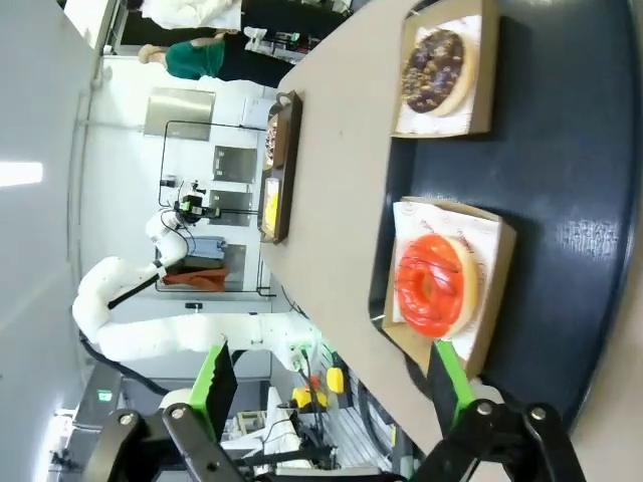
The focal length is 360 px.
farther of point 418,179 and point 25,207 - point 25,207
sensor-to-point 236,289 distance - 167.8 inches
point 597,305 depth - 7.4 inches
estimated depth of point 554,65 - 8.4 inches
